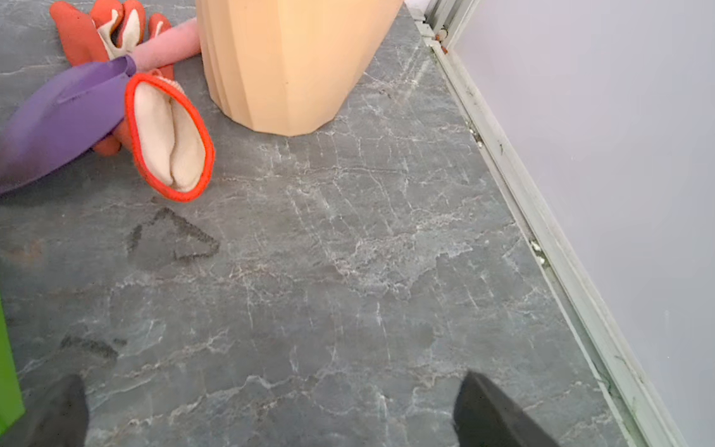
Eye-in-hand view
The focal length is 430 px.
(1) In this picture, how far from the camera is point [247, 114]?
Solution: Along the camera's viewing axis, point [247, 114] is 26.8 cm out.
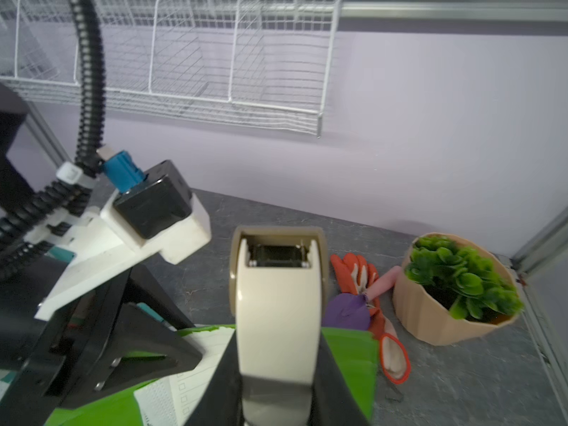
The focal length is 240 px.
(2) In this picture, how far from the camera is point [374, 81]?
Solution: Along the camera's viewing axis, point [374, 81] is 38.5 cm out.
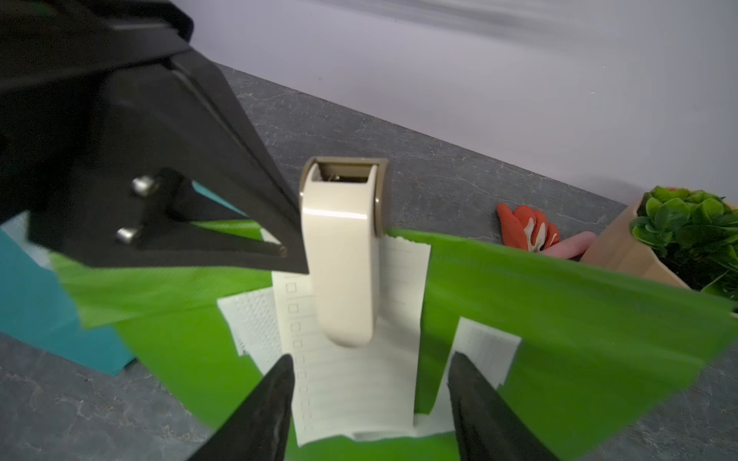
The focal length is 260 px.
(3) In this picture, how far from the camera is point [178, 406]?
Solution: Along the camera's viewing axis, point [178, 406] is 27.6 cm out.
